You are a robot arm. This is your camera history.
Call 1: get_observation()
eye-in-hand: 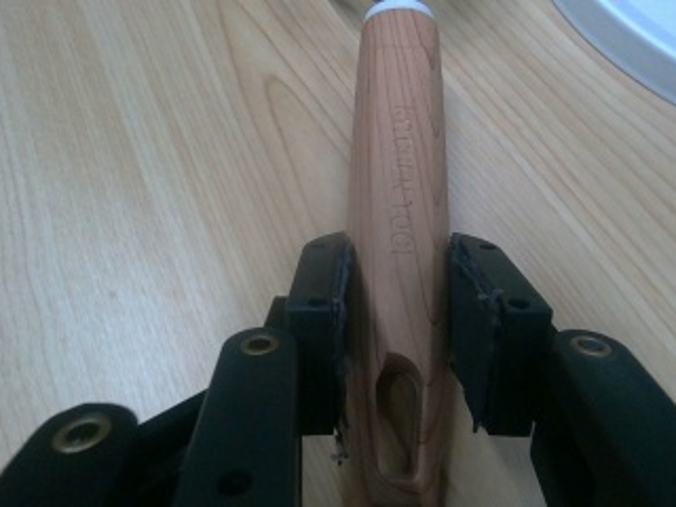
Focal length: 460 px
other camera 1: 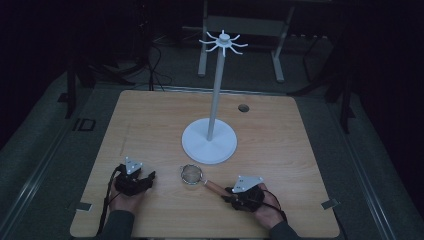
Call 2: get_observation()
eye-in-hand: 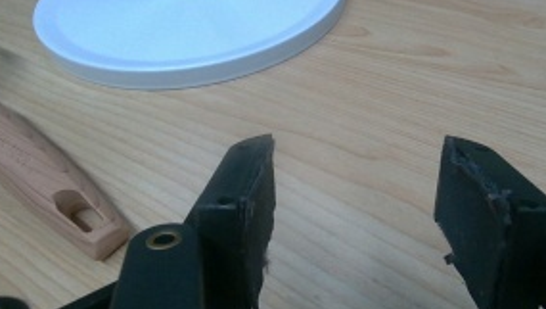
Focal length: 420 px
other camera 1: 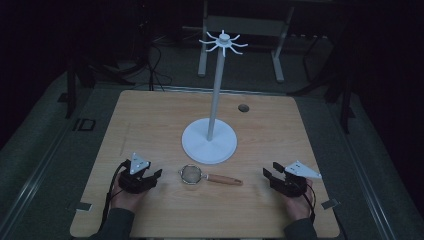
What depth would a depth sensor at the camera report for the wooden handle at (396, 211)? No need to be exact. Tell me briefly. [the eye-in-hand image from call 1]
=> Somewhere near 10 cm.
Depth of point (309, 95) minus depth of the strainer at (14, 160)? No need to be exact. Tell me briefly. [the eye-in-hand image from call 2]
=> Around 4 cm deeper.
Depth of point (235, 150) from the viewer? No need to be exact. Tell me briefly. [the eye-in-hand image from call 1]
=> 13 cm.
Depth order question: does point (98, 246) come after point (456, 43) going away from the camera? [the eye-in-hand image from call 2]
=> no
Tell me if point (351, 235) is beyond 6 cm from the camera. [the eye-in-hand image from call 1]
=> yes
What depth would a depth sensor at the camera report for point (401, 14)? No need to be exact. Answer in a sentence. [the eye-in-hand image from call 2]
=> It's roughly 26 cm from the lens.
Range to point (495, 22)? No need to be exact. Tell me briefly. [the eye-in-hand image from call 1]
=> 16 cm from the camera.
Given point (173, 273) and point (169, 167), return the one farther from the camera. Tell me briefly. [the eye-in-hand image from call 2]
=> Point (169, 167).
